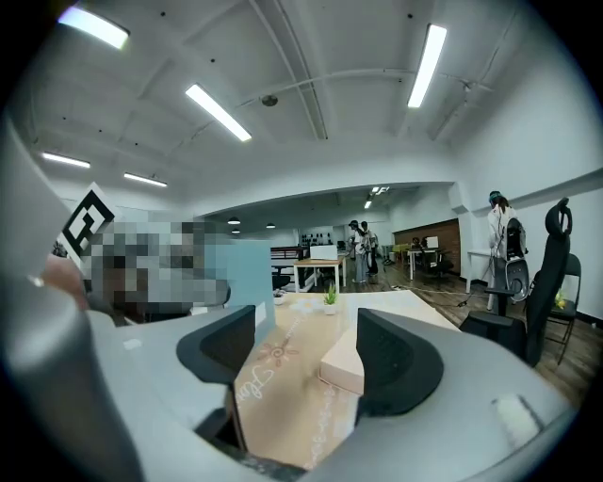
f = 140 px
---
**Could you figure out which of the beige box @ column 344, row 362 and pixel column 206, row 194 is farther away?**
pixel column 206, row 194

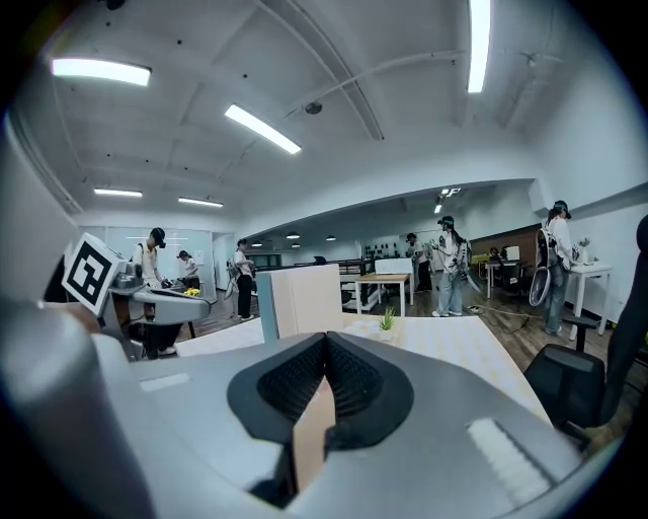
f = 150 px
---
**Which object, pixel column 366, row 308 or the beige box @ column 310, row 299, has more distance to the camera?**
pixel column 366, row 308

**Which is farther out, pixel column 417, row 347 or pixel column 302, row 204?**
pixel column 302, row 204

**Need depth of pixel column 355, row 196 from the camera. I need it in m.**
2.83

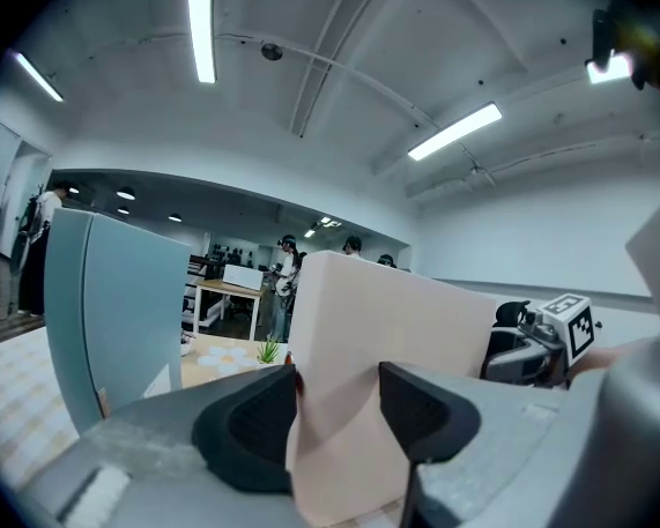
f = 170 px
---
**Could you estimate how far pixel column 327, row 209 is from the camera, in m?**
2.79

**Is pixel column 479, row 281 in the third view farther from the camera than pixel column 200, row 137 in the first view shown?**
no

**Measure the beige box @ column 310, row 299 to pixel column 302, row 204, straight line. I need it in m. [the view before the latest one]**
3.47

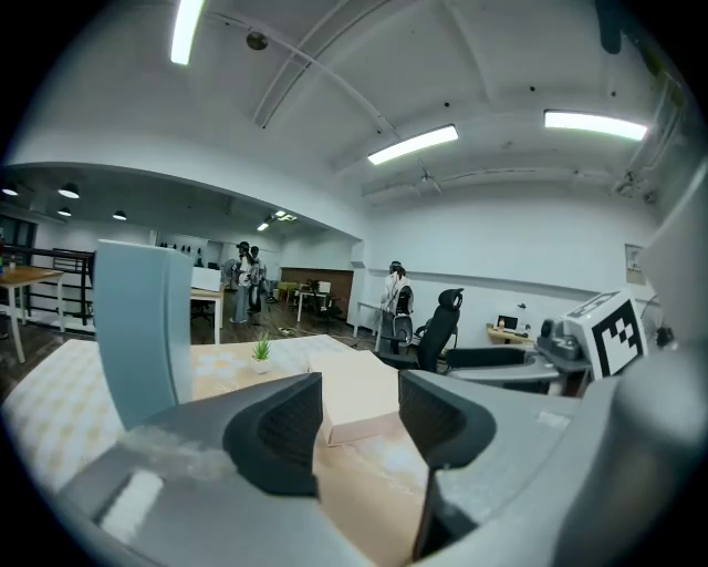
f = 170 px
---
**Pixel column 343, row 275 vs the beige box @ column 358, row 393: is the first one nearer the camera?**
no

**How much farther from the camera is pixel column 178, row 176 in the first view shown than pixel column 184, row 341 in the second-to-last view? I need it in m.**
3.29

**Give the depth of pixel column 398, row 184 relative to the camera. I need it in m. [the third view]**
3.28

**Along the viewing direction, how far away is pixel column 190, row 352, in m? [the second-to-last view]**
0.42

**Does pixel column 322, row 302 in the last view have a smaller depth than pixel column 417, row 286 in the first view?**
no

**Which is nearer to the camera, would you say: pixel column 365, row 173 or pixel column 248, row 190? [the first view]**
pixel column 365, row 173

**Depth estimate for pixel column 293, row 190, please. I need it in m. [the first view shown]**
2.93

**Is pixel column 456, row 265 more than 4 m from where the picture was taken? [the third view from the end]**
no

